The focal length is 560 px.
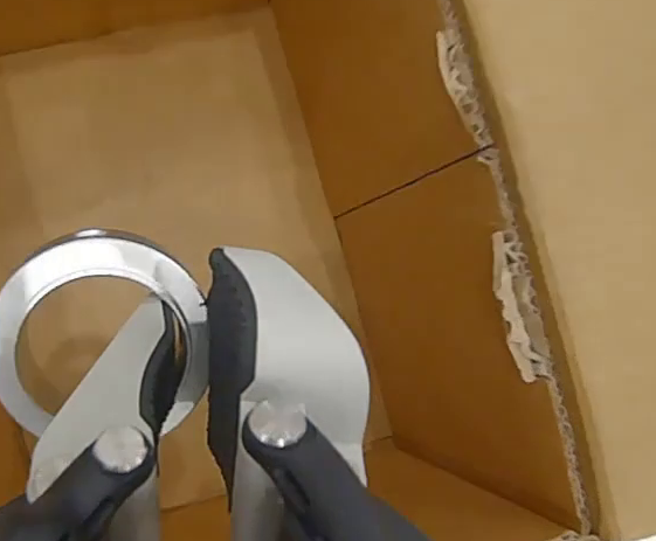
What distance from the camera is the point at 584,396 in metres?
0.211

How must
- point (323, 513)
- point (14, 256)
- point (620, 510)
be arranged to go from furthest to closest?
point (14, 256), point (620, 510), point (323, 513)

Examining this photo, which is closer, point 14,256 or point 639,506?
point 639,506

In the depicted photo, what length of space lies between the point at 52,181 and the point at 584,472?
295 mm

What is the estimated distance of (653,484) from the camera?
0.210 metres

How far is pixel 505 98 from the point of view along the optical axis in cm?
21.2

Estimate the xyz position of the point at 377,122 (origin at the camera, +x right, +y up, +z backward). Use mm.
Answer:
(21, 71, -281)

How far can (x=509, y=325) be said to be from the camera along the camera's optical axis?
228 mm

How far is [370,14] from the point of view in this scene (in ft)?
0.852

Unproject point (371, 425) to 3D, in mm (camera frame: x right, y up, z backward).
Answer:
(24, -97, -356)

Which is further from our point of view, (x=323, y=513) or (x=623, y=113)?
(x=623, y=113)

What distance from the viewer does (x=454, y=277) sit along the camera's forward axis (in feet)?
0.846

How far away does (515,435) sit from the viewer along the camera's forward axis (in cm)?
24.3

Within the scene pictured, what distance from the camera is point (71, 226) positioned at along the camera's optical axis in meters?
0.306

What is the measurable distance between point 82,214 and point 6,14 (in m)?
0.111

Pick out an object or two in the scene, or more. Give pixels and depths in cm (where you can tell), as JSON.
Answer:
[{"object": "metal ring", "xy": [32, 332]}, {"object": "open cardboard box", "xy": [651, 89], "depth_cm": 21.6}]

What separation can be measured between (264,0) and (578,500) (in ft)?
1.016

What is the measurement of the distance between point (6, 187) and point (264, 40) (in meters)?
0.182
